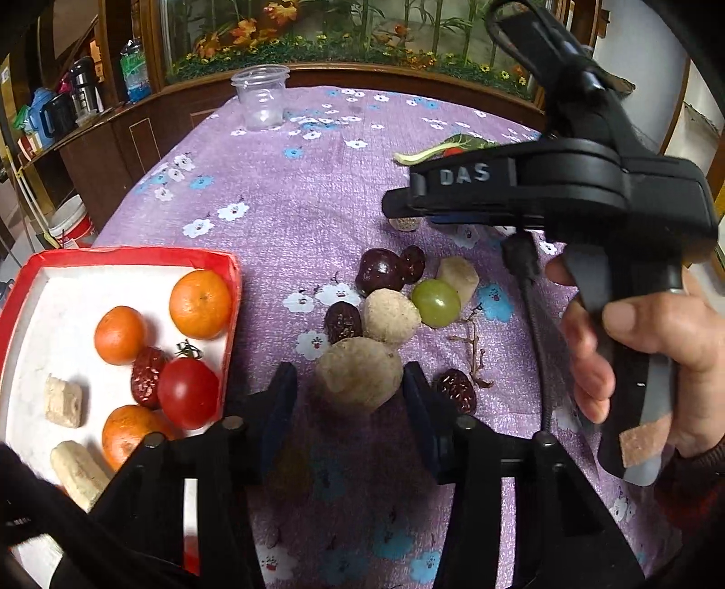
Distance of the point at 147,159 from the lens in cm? The camera is 93.3cm from the point at 147,159.
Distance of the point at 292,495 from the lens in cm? The camera is 10.0cm from the point at 292,495.
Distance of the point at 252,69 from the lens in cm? The camera is 26.9cm from the point at 252,69.
